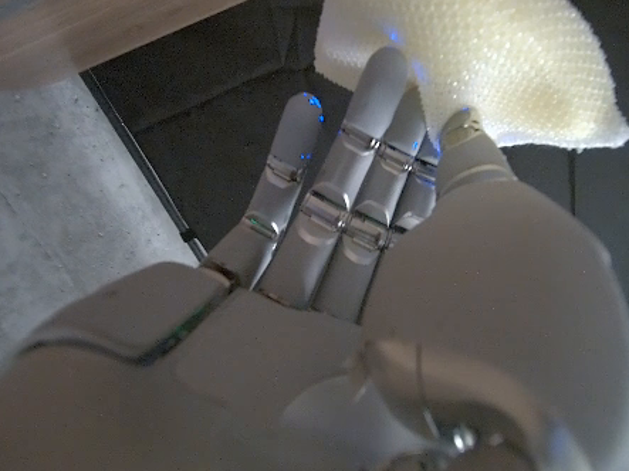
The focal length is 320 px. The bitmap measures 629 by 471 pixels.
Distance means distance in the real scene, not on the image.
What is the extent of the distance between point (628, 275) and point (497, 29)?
0.695 meters

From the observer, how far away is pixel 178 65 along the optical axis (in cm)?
57.9

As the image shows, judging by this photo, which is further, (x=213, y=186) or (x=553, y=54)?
(x=213, y=186)

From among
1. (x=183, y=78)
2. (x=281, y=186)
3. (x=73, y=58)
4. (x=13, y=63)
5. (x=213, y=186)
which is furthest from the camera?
(x=213, y=186)

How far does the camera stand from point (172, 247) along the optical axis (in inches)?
30.16

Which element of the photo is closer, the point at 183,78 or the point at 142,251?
the point at 183,78

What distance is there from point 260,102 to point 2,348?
0.495 meters

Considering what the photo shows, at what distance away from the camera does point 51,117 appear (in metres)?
0.602

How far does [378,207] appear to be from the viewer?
0.361ft

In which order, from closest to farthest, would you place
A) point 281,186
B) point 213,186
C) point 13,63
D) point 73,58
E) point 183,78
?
1. point 281,186
2. point 13,63
3. point 73,58
4. point 183,78
5. point 213,186

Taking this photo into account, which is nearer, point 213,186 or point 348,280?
point 348,280

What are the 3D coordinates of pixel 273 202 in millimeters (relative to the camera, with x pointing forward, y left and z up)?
(120, 14, 11)

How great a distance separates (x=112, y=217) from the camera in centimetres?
67.5

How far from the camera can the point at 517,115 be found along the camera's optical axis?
92 millimetres

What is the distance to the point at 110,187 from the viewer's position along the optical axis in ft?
2.221

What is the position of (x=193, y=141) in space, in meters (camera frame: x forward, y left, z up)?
(0.637, 0.225, 0.166)

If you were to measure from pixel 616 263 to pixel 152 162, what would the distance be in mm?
905

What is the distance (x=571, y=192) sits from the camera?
1.573ft

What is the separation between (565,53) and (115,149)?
2.509 feet

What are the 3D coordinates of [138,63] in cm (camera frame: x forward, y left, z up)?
(59.8, 30.2, 27.8)

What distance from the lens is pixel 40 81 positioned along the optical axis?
1.871ft

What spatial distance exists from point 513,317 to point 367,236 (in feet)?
0.214
